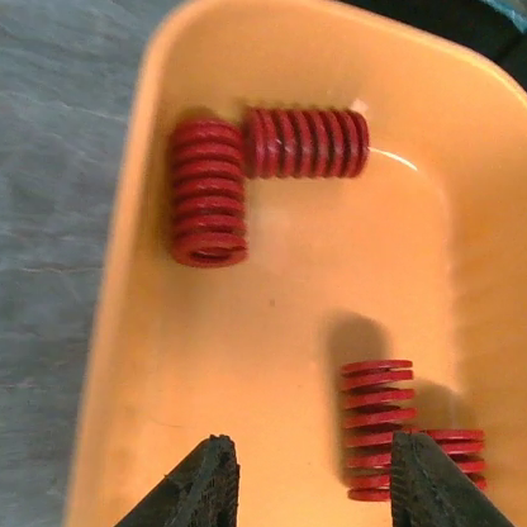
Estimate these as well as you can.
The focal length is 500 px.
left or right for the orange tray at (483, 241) right
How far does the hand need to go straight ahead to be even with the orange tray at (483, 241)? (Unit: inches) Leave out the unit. 6.0
